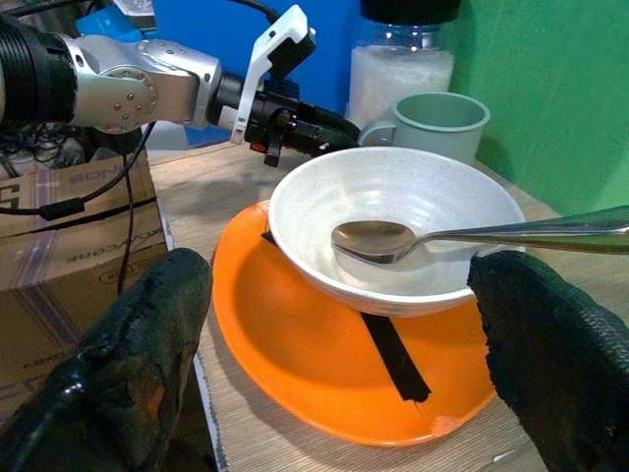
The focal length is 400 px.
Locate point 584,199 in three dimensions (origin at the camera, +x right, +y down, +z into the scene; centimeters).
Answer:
(23.8, -2.9, 34.8)

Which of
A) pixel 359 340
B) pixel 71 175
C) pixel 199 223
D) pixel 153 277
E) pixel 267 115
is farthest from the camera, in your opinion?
pixel 71 175

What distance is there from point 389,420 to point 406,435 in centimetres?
1.2

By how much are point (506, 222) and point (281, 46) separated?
20.3 cm

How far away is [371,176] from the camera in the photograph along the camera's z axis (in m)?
0.32

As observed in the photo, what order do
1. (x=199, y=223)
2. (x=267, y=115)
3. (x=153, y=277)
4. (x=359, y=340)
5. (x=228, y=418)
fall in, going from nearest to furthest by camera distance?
(x=153, y=277) < (x=228, y=418) < (x=359, y=340) < (x=267, y=115) < (x=199, y=223)

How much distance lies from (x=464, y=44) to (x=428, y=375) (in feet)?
1.16

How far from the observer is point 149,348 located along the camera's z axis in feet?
0.22

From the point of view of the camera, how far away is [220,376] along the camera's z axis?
250 mm

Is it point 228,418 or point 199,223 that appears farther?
point 199,223

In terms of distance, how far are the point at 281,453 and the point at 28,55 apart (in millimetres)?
273

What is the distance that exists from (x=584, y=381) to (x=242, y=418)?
0.20 meters

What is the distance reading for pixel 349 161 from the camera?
1.044ft

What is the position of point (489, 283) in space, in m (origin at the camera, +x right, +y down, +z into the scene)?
(0.040, 0.012, 0.091)

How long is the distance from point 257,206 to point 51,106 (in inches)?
6.51

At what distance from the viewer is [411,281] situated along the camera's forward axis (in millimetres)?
283

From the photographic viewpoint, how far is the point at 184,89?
1.022 ft

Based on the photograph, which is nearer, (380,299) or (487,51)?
(380,299)

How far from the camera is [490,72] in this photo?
401 millimetres

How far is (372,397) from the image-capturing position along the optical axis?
22.9cm

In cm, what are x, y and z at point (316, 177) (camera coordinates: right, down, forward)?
(0.2, -4.3, 31.0)

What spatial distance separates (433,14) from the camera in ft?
1.19

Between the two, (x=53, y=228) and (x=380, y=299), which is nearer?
(x=380, y=299)
